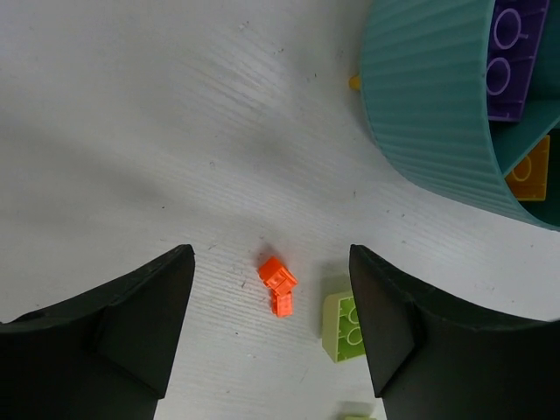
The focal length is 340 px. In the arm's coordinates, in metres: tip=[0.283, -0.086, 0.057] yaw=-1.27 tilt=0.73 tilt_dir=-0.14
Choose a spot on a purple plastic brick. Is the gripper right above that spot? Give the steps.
Purple plastic brick: pixel (518, 19)
Where the gripper would land: (241, 224)
Gap right in the image ≈ 0.082 m
Gap up in the image ≈ 0.090 m
Image right, in the arm's axes = (cos(yaw), sin(yaw)) = (cos(-1.27), sin(-1.27)) = (0.296, -0.955)
Image up, in the arm's axes = (-sin(yaw), cos(yaw)) = (0.955, 0.296)
Move = gap right * image right + gap up * image up = 0.082 * (0.296, -0.955) + 0.090 * (0.955, 0.296) = (0.110, -0.052) m
Goal = tip + move = (0.283, -0.086) + (0.110, -0.052) = (0.393, -0.138) m
Length of the move = sqrt(0.110^2 + (-0.052)^2) = 0.122 m
Lined up (within 0.02 m)? 0.122 >= 0.02, so no
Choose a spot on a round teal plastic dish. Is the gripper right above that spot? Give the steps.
Round teal plastic dish: pixel (424, 50)
Where the gripper would land: (241, 224)
Gap right in the image ≈ 0.050 m
Gap up in the image ≈ 0.080 m
Image right, in the arm's axes = (cos(yaw), sin(yaw)) = (cos(-1.27), sin(-1.27)) = (0.296, -0.955)
Image up, in the arm's axes = (-sin(yaw), cos(yaw)) = (0.955, 0.296)
Move = gap right * image right + gap up * image up = 0.050 * (0.296, -0.955) + 0.080 * (0.955, 0.296) = (0.091, -0.024) m
Goal = tip + move = (0.283, -0.086) + (0.091, -0.024) = (0.374, -0.110) m
Length of the move = sqrt(0.091^2 + (-0.024)^2) = 0.094 m
Lined up (within 0.02 m)? 0.094 >= 0.02, so no
